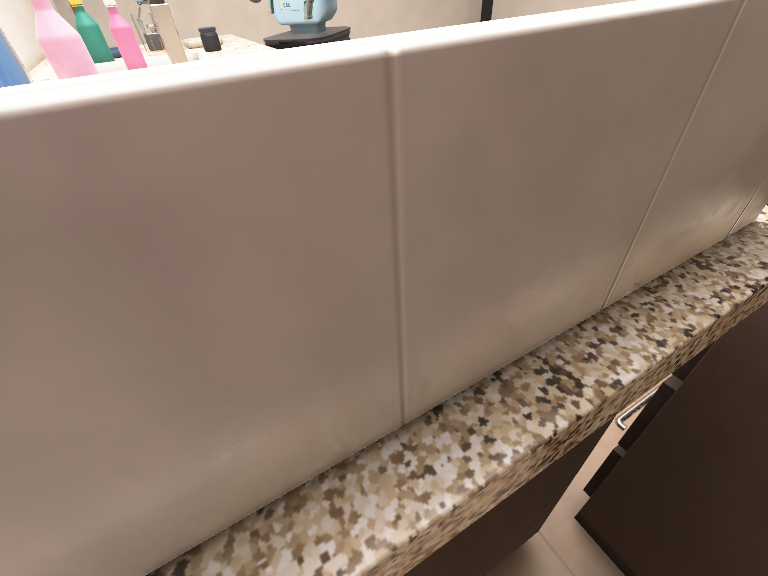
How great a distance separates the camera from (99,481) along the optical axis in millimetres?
110

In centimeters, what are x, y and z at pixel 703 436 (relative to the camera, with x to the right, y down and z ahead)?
(49.4, 22.9, 56.2)

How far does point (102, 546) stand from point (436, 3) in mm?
4882

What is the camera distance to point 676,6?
0.125 m

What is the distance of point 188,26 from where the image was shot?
296.1 centimetres

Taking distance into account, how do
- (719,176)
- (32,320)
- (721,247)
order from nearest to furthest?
(32,320), (719,176), (721,247)

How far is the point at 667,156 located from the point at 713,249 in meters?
0.177

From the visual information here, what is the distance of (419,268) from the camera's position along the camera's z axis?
5.16 inches

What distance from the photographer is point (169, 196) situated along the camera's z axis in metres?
0.078

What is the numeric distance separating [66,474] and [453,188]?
14.2 centimetres

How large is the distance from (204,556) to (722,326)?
35.2 cm

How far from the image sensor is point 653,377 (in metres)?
0.236

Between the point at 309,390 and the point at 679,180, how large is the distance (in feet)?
0.732

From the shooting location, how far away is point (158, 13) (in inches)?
25.15

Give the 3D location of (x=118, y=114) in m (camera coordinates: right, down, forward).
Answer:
(-0.048, -0.032, 0.066)

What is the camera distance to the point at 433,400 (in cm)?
19.5

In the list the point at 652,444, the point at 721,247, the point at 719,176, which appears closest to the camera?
the point at 719,176

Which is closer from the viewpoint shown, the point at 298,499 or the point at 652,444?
the point at 298,499

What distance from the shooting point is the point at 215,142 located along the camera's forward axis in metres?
0.077

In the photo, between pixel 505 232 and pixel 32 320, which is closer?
pixel 32 320

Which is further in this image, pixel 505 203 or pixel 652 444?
pixel 652 444

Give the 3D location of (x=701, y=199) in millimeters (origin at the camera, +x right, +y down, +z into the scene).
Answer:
(202, -56, 231)

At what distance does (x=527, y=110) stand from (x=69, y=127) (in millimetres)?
117
